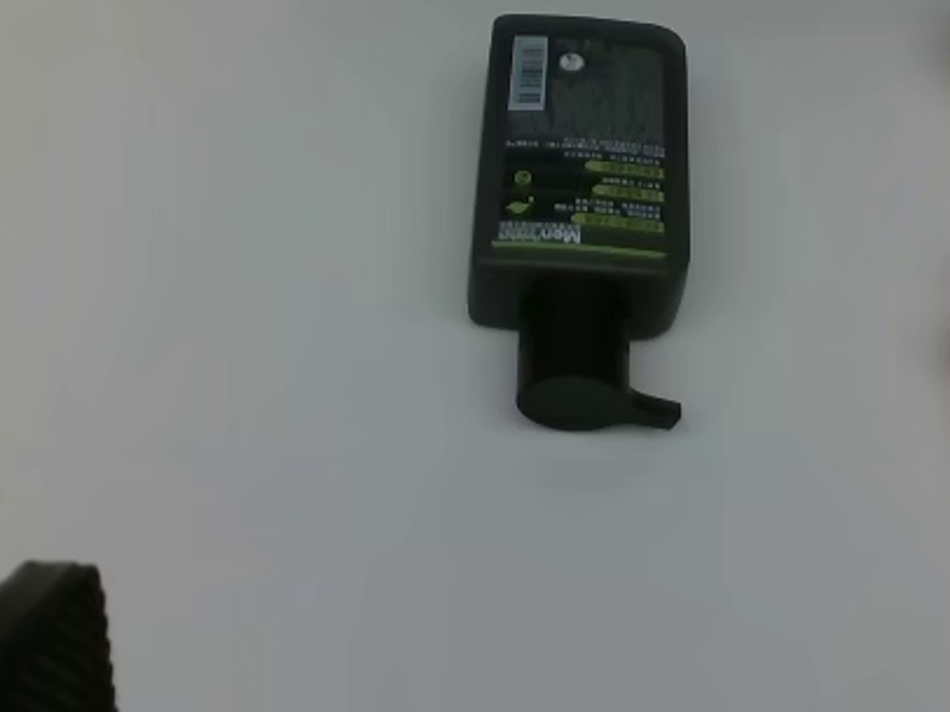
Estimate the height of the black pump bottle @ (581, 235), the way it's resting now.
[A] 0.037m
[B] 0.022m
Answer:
[A] 0.037m
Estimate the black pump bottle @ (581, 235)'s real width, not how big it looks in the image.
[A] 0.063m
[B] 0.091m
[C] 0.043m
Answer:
[A] 0.063m
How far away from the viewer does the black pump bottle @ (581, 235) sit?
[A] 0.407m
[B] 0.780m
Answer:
[A] 0.407m
